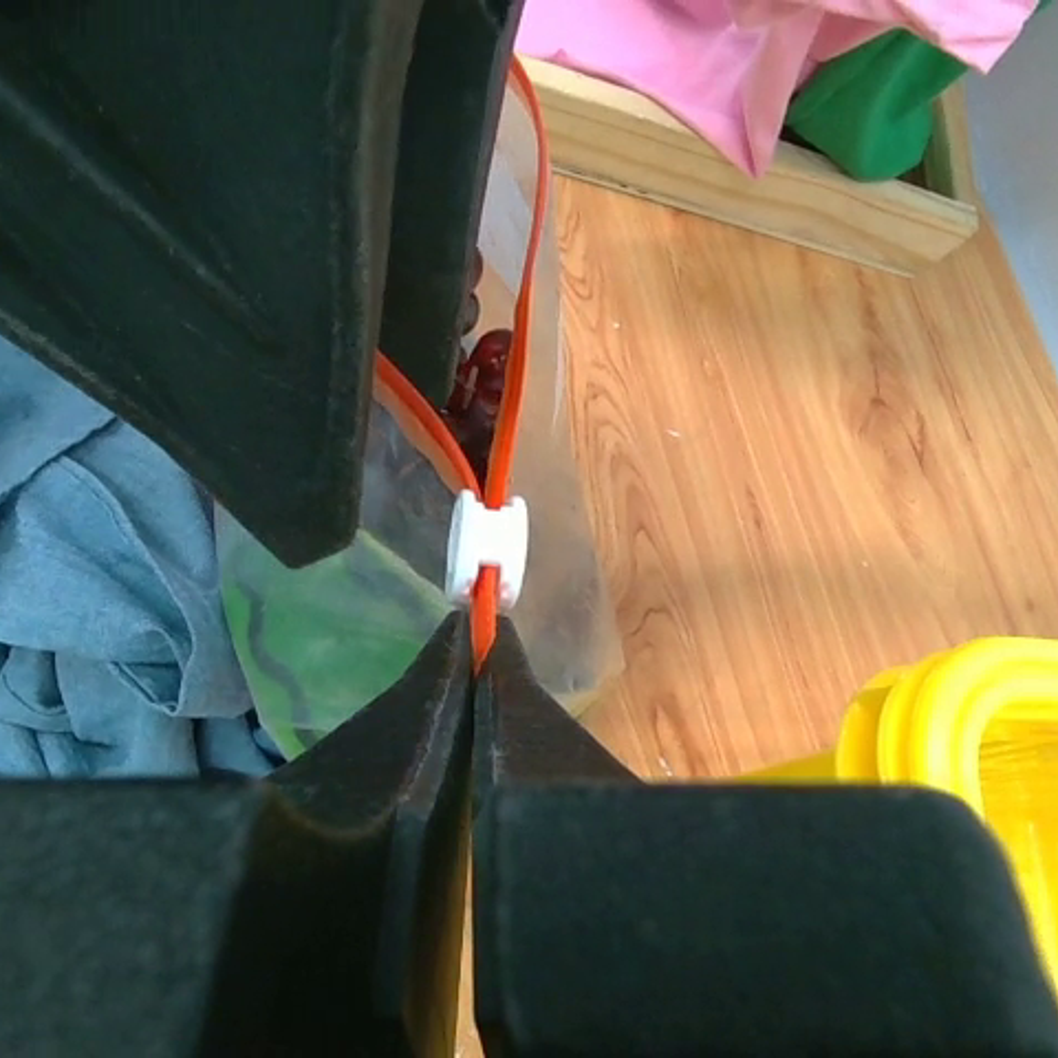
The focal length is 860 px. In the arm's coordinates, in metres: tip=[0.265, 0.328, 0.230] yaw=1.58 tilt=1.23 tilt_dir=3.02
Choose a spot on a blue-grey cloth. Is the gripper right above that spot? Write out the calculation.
Blue-grey cloth: at (20, 611)
Spot straight below the gripper: (478, 636)
Error right in the picture ≈ -0.094 m
Error up in the picture ≈ 0.024 m
Picture right, in the arm's axes = (cos(yaw), sin(yaw)) = (cos(1.58), sin(1.58)) = (-0.009, 1.000)
Picture up, in the arm's axes = (-sin(yaw), cos(yaw)) = (-1.000, -0.009)
Move = error right * picture right + error up * picture up = -0.094 * (-0.009, 1.000) + 0.024 * (-1.000, -0.009) = (-0.023, -0.094) m
New position = tip + move = (0.265, 0.328) + (-0.023, -0.094) = (0.242, 0.234) m
Distance to move = sqrt((-0.023)^2 + (-0.094)^2) = 0.097 m
Lined up (within 0.02 m)? 0.097 >= 0.02, so no
